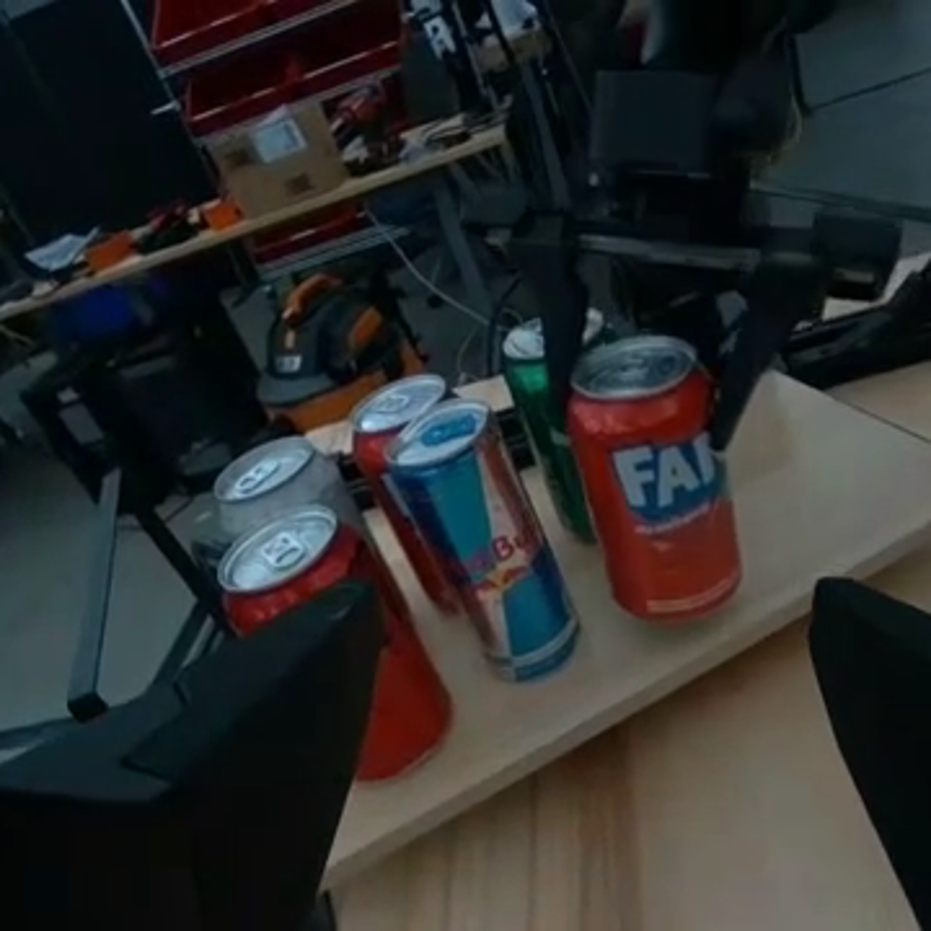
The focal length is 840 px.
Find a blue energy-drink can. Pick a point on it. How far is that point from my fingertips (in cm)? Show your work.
Where the fingertips would meet: pixel (605, 619), depth: about 11.0 cm
Blue energy-drink can: pixel (451, 477), depth: about 35.9 cm
Ahead = object depth - fingertip depth = 35.9 - 11.0 = 24.9 cm
Right of the fingertips: about -4.3 cm
Down from the fingertips: about -1.7 cm
Distance = sqrt(ahead^2 + right^2 + down^2) = sqrt(24.9^2 + (-4.3)^2 + (-1.7)^2) = 25.3 cm
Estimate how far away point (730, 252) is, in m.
0.347
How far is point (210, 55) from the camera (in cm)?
337.9
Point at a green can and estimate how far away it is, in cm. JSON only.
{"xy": [549, 461], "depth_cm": 46.1}
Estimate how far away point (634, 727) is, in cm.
43.0
